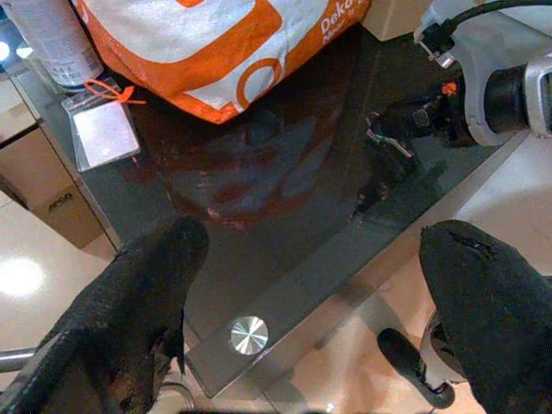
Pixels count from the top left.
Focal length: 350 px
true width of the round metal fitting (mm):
29
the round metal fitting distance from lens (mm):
270
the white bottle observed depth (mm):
334
